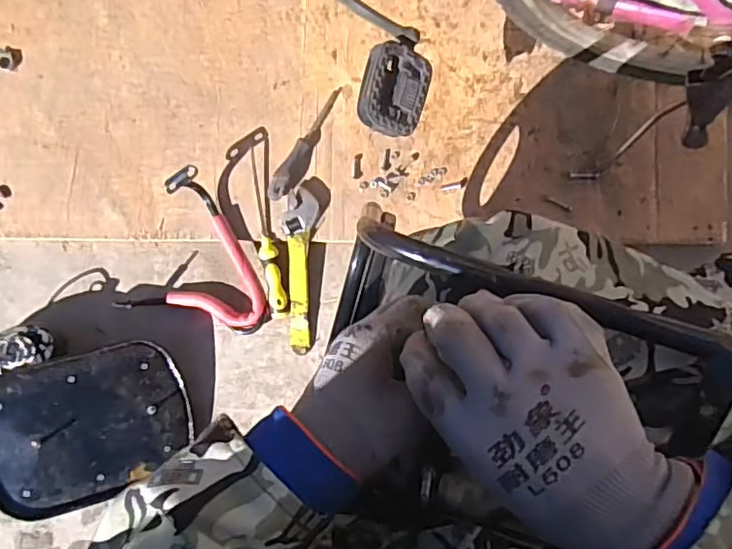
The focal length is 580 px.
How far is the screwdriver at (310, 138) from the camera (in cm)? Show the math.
Edges: (342, 88), (267, 194)
Physical span across the view ≈ 19.2 cm
Apparent span = √((342 − 267)² + (194 − 88)²) = 130 px
Distance = focal length × physical span / apparent span = 580 × 19.2 / 130 = 85.7 cm
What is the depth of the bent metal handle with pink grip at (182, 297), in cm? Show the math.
Edges: (193, 164), (135, 306)
Physical span across the view ≈ 22.1 cm
Apparent span = √((193 − 135)² + (306 − 164)²) = 153 px
Distance = focal length × physical span / apparent span = 580 × 22.1 / 153 = 83.8 cm
